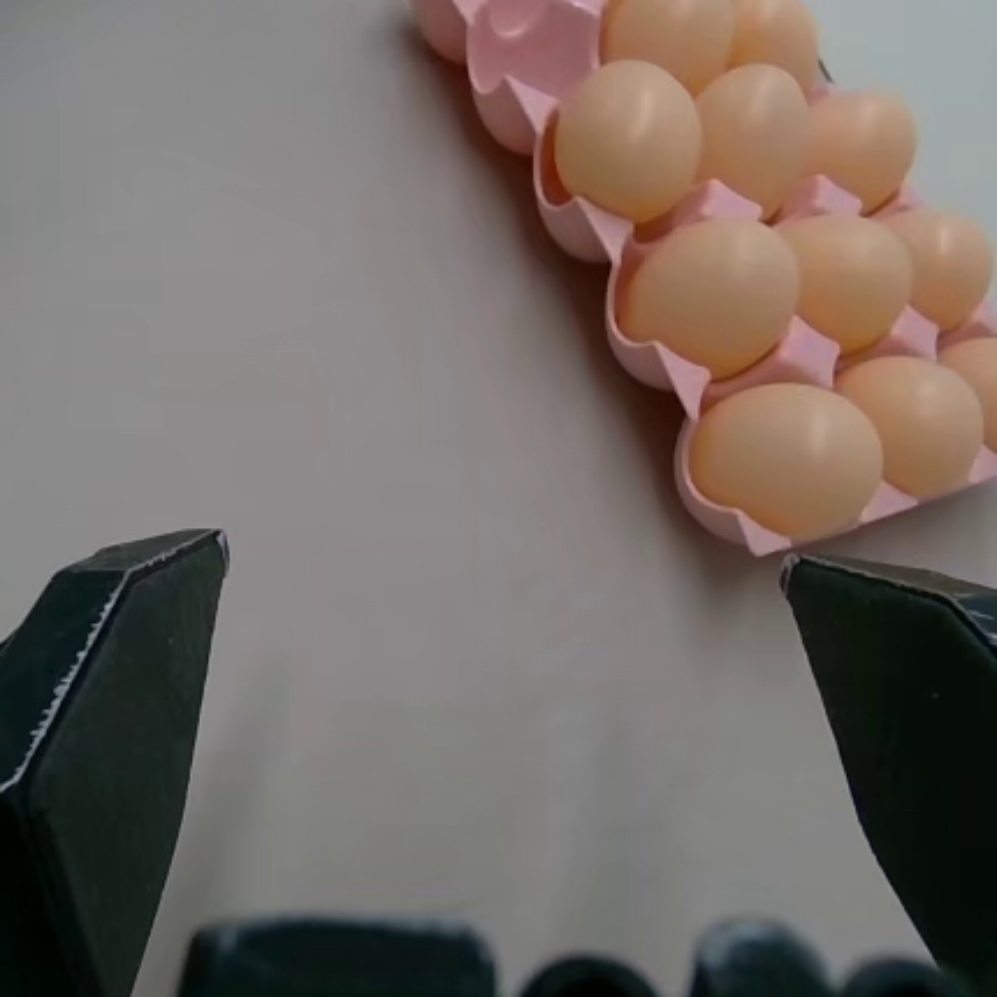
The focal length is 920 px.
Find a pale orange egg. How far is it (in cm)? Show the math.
Location: (715, 293)
Edge pixels: (645, 259), (789, 323)
Size in pixels = sqrt((789 - 645)**2 + (323 - 259)**2) = 158 px
Actual size ~ 3.9 cm
Distance = focal length * actual size / size in pixels = 920 * 3.9 / 158 = 22.7 cm
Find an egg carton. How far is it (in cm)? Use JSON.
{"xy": [522, 40], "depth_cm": 27.5}
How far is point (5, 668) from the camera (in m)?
0.065
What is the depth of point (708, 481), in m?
0.219
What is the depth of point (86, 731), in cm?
6.4
